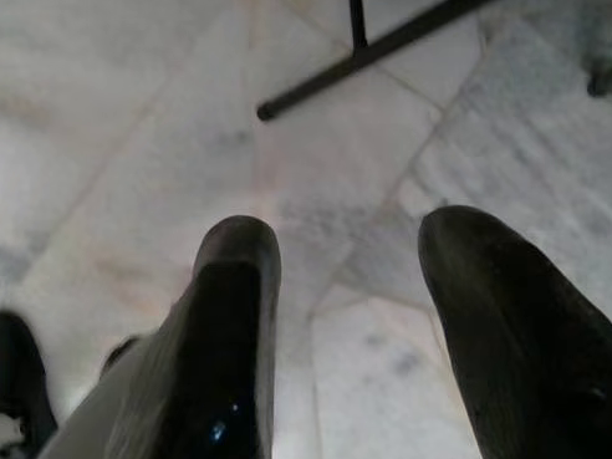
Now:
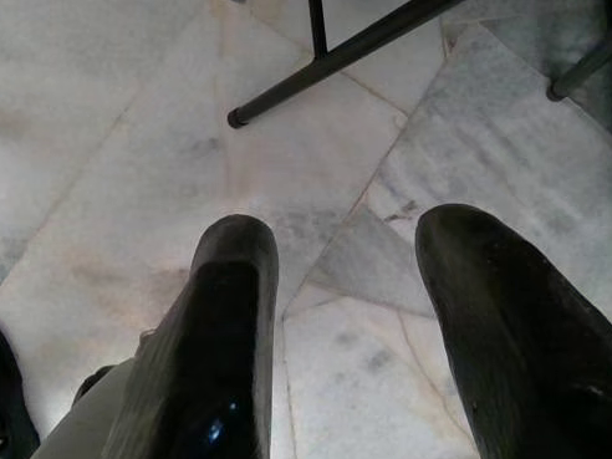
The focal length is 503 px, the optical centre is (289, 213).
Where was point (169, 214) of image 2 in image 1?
[195, 209]
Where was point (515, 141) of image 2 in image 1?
[553, 139]
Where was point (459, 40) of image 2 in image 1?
[497, 34]
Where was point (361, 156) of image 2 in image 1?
[393, 152]
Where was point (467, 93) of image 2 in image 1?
[503, 89]
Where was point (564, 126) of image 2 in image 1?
[605, 124]
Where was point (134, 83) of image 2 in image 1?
[162, 75]
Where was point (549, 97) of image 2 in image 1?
[590, 94]
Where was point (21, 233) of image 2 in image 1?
[45, 225]
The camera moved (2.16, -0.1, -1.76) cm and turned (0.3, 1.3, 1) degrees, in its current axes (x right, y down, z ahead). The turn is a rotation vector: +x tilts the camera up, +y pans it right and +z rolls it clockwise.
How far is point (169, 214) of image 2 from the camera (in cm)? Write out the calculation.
In image 1: (195, 209)
Lens distortion: small
With the camera's turn undone = (195, 209) rotated by (-0.3, -1.3, -1) degrees = (183, 213)
Disparity in x = 183 - 169 = 14 px
Pixels from centre = 183 - 289 = -106 px
Depth = (focal length * move right - pixels from centre * move ahead) / disparity = (503 * 2.16 - (-106) * (-1.76)) / 14 = (1086.48 - 186.56) / 14 = 899.92 / 14 = 64.3 cm
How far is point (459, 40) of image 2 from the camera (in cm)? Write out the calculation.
In image 1: (497, 34)
Lens distortion: small
With the camera's turn undone = (497, 34) rotated by (-0.3, -1.3, -1) degrees = (480, 35)
Disparity in x = 480 - 459 = 21 px
Pixels from centre = 480 - 289 = 191 px
Depth = (focal length * move right - pixels from centre * move ahead) / disparity = (503 * 2.16 - 191 * (-1.76)) / 21 = (1086.48 - (-336.16)) / 21 = 1422.64 / 21 = 67.7 cm
